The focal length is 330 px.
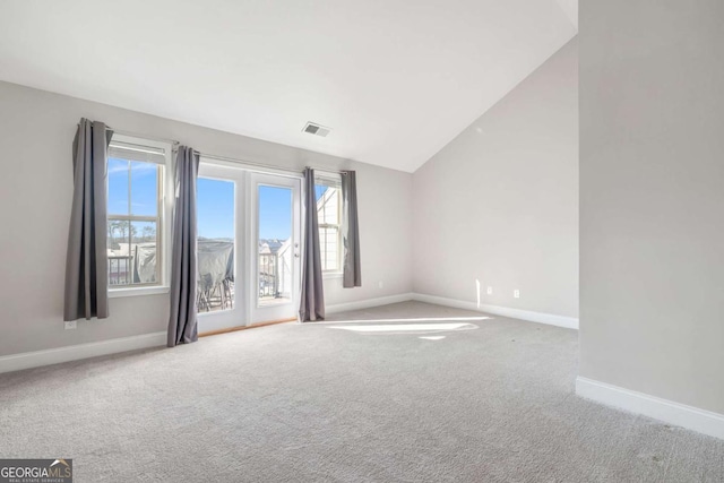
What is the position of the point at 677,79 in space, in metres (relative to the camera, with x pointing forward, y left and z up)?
(2.14, -2.02, 1.04)

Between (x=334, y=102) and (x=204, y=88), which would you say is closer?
(x=204, y=88)

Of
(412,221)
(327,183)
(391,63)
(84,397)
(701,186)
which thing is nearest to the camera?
(701,186)

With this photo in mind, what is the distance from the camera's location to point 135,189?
3.68m

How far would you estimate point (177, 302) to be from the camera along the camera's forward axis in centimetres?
371

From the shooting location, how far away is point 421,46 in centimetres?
377

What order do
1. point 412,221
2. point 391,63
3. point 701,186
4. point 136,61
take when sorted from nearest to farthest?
point 701,186 → point 136,61 → point 391,63 → point 412,221

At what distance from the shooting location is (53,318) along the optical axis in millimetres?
3158

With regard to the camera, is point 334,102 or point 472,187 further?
point 472,187

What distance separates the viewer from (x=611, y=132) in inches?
93.8

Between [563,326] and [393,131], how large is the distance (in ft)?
12.0

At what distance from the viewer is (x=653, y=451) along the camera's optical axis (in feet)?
6.01

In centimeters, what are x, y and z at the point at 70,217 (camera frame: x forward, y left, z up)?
(320, 280, 23)

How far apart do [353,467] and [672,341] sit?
7.03 ft

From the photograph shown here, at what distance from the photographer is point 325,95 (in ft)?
13.4

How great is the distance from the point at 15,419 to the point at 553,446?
11.0 ft

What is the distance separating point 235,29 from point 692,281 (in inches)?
157

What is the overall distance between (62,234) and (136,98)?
1525 millimetres

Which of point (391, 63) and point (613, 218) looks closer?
point (613, 218)

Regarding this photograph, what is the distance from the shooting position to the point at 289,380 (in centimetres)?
281

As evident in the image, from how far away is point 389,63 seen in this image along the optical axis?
3.88 metres

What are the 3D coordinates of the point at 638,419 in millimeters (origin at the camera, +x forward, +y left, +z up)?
(2174, -1804, -1159)

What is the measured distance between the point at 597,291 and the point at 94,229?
446 centimetres
